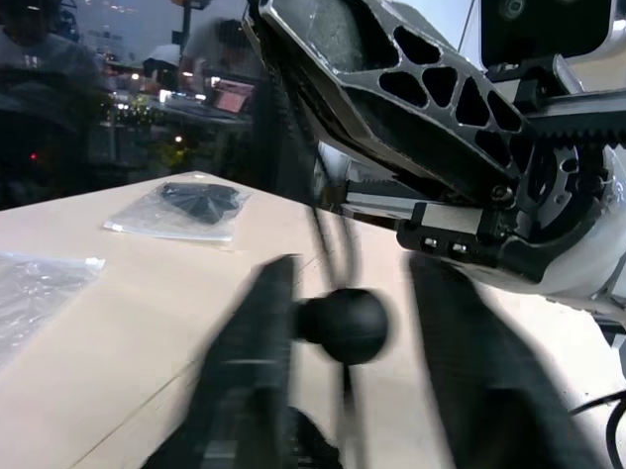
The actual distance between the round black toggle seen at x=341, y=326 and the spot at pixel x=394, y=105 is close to 0.051 m.
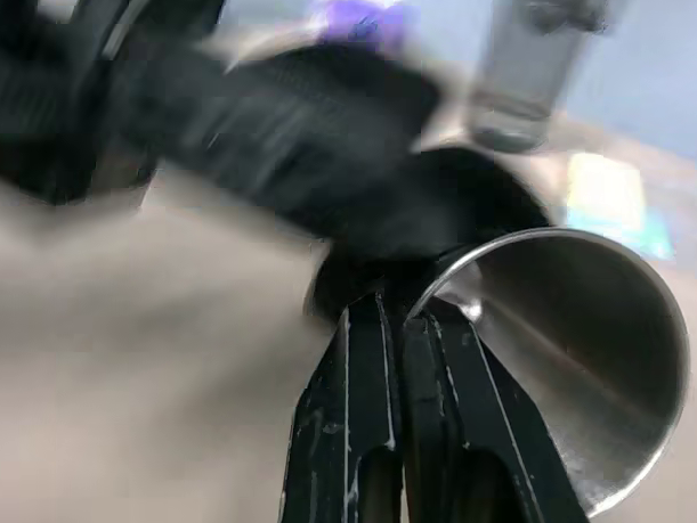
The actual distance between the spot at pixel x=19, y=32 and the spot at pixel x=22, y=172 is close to 0.025 m.
